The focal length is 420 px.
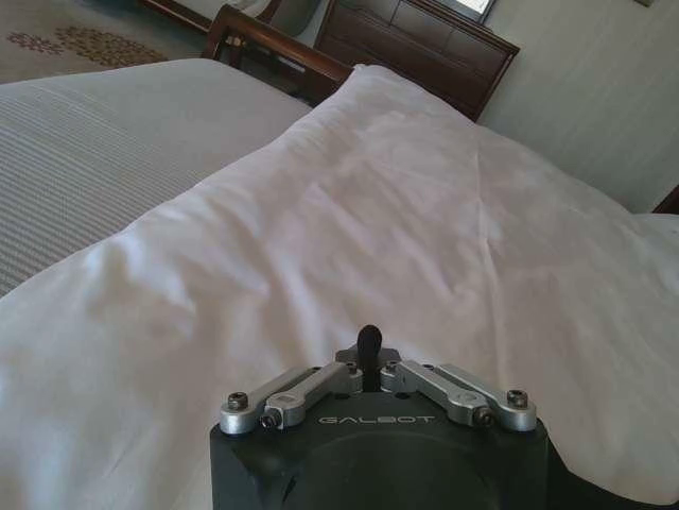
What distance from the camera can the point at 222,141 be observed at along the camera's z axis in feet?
2.805

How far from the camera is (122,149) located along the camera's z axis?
2.245ft

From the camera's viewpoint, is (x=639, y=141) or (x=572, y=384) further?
(x=639, y=141)

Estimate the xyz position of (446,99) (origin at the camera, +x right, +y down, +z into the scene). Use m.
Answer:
(0.670, -1.030, 2.665)

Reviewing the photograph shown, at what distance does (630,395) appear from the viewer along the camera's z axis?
380 millimetres

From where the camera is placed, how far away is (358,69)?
129.6 cm

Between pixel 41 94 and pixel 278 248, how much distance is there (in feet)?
2.133

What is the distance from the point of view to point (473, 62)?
2517 mm

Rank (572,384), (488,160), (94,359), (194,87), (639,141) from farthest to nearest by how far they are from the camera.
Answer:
(639,141) > (194,87) > (488,160) > (572,384) > (94,359)

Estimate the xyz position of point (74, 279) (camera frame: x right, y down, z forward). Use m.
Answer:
(-0.159, 0.011, 0.248)

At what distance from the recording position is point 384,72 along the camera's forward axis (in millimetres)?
1264

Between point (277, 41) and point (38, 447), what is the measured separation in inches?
54.11

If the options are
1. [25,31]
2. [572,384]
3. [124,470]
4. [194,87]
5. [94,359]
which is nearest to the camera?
[124,470]

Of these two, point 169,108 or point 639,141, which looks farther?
point 639,141

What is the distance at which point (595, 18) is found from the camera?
8.762 ft

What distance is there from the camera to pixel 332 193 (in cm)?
45.5

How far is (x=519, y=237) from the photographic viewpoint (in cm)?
57.8

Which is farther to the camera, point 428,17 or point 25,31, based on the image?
point 428,17

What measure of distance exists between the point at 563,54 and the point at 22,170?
3.222 metres

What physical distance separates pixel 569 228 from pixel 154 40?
274.9 centimetres

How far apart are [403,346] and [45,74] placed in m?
2.073

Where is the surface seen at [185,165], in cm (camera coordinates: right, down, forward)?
(-27.1, -16.6, 72.5)

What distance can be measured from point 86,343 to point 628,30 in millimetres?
3494
